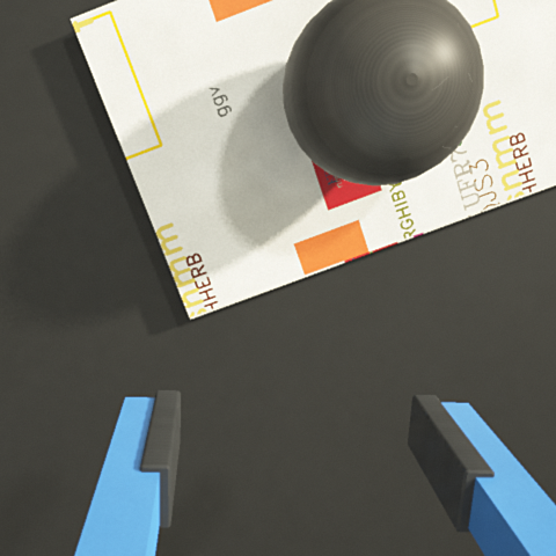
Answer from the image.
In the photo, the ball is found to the right of the gripper.
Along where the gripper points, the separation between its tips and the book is 4.0 inches.
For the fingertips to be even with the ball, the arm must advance 1.5 inches.
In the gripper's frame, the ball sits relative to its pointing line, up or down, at 3.5 inches up.
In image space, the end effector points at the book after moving up.
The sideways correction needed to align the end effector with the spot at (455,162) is 3.0 inches right.
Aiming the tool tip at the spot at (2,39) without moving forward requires 4.2 inches left and 4.3 inches up.
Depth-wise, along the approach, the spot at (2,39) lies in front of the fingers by 4.4 inches.
